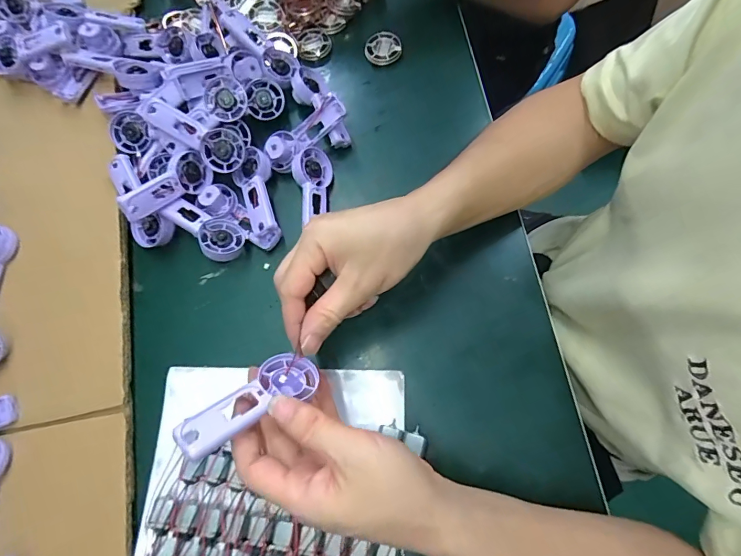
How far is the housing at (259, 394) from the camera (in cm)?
25.7
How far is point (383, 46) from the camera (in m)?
0.443
